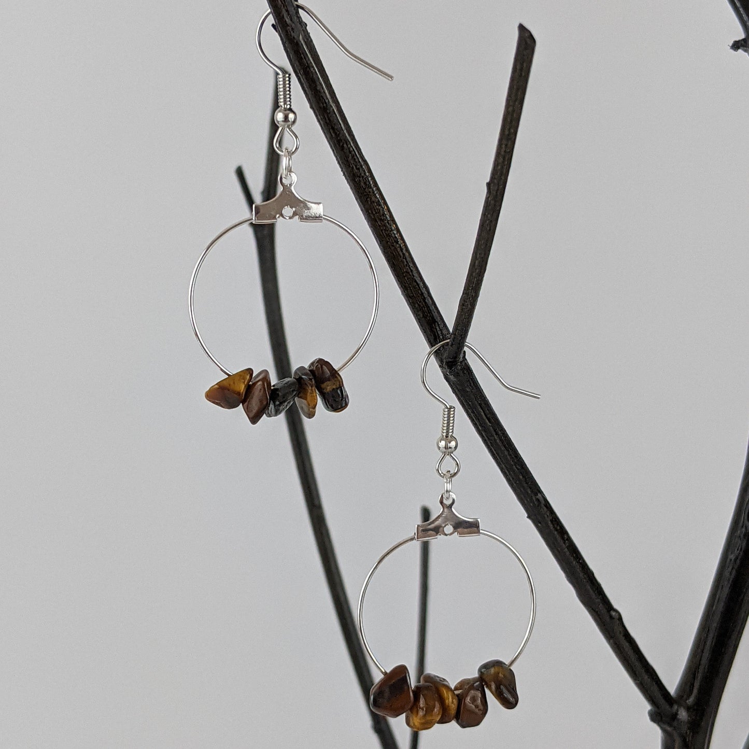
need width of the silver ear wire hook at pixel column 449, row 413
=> 1.6 centimetres
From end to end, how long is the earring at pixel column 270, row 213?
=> 5.6 centimetres
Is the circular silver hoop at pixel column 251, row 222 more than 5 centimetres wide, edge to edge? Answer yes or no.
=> no
